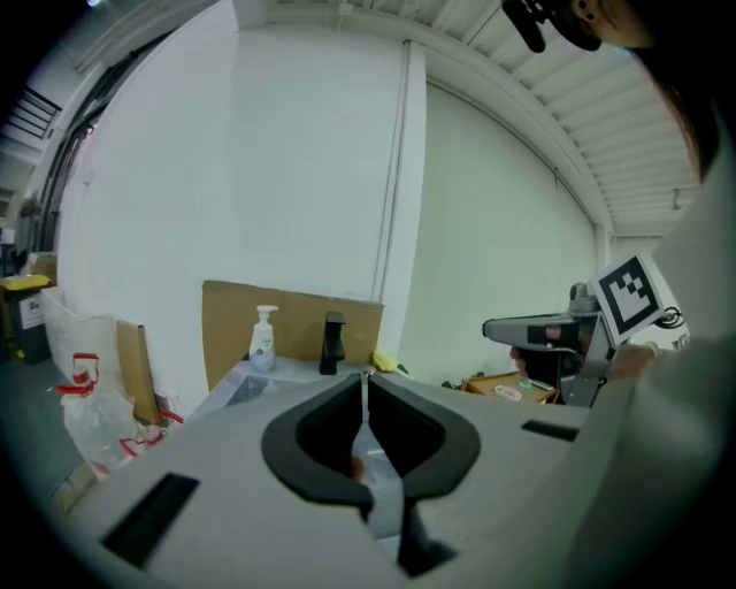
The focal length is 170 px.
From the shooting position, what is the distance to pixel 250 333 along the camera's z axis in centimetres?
48.5

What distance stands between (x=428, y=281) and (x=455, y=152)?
0.823 meters

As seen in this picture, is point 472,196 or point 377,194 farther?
point 472,196

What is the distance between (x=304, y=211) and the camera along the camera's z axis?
52.5 cm

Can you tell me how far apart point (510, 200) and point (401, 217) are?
1.031 meters

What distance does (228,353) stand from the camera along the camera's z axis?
475 mm

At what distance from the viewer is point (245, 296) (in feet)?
1.571

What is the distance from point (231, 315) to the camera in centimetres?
47.2

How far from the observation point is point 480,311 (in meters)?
0.928

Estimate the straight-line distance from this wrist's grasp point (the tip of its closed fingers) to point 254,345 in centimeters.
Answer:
39.1

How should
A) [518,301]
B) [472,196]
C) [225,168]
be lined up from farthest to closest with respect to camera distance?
[518,301], [472,196], [225,168]

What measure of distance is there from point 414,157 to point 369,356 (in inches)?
30.19

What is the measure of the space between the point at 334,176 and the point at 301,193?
0.129 meters

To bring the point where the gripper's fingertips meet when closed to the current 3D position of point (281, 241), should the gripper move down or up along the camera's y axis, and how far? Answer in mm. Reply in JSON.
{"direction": "up", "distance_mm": 221}

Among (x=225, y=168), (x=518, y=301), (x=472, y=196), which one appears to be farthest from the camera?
(x=518, y=301)

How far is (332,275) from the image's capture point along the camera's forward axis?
1.833 feet

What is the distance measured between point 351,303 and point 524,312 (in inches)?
54.23

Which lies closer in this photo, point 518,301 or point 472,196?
point 472,196

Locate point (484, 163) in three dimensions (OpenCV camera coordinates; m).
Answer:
(0.780, -0.856, 0.862)

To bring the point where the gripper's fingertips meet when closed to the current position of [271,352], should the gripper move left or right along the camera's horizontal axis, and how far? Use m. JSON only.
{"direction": "left", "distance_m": 0.250}

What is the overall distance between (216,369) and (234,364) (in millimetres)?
85

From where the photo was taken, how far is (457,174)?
0.817m

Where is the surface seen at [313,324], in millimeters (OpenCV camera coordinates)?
(-167, 101, 522)

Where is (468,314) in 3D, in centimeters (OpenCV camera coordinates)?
(58.1, 12.7, 90.7)

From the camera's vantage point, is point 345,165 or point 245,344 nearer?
point 245,344

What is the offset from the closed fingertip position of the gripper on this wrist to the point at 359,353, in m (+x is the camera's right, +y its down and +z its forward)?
(-0.034, 0.150, 0.446)

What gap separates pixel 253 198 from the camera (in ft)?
1.583
